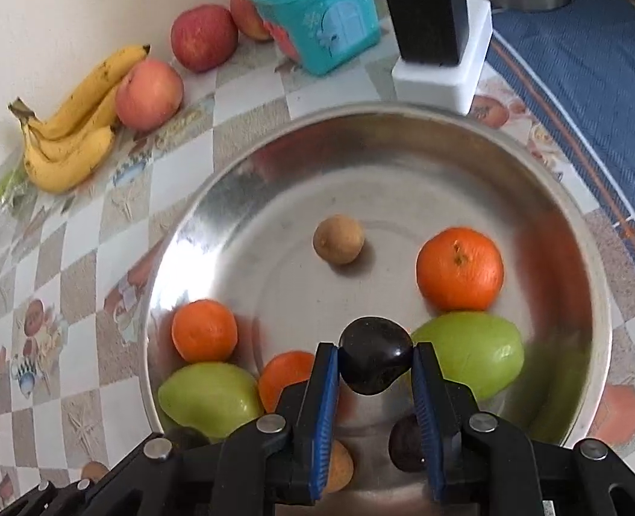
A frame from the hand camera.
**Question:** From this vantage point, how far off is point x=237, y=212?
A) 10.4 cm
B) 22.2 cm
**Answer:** B

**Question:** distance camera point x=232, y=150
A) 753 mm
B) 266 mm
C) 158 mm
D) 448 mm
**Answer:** B

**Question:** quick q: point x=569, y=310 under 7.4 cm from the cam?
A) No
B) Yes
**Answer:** A

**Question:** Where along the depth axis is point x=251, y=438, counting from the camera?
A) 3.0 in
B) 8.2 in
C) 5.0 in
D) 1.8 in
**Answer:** A

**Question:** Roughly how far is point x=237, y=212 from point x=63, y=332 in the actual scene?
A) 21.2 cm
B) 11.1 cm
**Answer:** A

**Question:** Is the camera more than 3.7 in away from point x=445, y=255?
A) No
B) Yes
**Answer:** B

